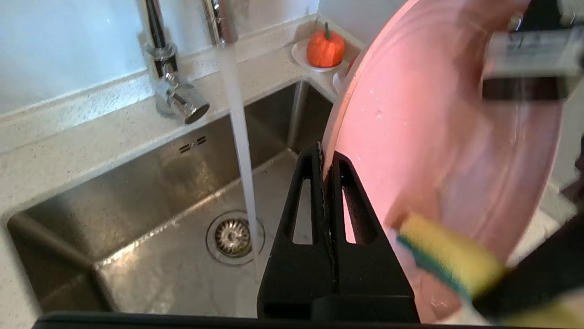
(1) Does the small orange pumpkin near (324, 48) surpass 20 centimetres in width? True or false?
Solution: false
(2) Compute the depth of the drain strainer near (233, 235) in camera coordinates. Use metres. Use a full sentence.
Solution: In camera coordinates, the drain strainer near (233, 235) has a depth of 0.637 metres.
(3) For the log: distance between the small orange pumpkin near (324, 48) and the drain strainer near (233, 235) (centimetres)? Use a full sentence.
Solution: The straight-line distance between the small orange pumpkin near (324, 48) and the drain strainer near (233, 235) is 42.0 centimetres.
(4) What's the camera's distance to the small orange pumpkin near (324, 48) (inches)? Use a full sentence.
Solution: The distance between the lens and the small orange pumpkin near (324, 48) is 22.6 inches.
